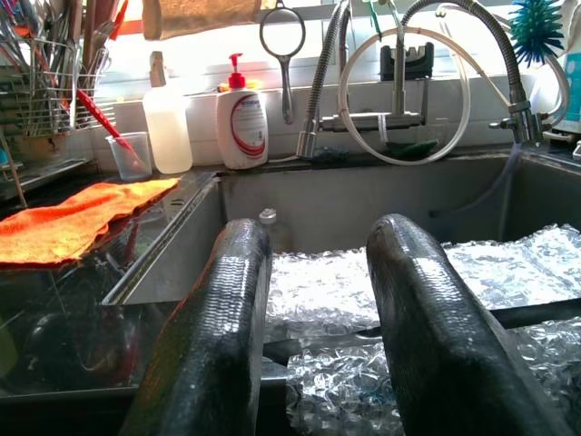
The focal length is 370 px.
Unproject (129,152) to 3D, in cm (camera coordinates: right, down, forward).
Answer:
(-27.6, -10.7, 60.4)

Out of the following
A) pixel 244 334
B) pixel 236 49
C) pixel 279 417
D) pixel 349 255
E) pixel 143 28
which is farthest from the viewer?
pixel 236 49

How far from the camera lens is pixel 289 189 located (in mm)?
639

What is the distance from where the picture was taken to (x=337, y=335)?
167mm

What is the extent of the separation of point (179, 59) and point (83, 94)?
0.699 ft

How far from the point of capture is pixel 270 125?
66.5cm

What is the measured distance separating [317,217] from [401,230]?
56.5 cm

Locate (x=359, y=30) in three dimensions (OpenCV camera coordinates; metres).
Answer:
(0.105, -0.302, 0.586)

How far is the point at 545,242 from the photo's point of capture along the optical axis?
0.731 ft

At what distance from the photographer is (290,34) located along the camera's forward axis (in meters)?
0.62

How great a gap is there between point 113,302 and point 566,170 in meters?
0.58

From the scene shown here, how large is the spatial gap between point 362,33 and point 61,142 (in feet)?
1.66

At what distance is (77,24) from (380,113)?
0.49 m

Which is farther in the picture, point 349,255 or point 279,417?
point 349,255

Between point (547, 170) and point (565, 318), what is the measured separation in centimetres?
47.5

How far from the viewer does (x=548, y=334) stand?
0.16 meters

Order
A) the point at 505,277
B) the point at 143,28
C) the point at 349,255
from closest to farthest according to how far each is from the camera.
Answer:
the point at 505,277, the point at 349,255, the point at 143,28

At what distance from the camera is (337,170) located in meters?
0.63

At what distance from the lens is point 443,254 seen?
0.257 ft

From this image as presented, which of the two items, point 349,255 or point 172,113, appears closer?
point 349,255

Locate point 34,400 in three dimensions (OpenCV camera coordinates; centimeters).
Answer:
(-12.6, 8.9, 17.4)

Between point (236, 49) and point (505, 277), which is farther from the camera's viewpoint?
point (236, 49)

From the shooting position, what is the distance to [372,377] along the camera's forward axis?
15.1 cm
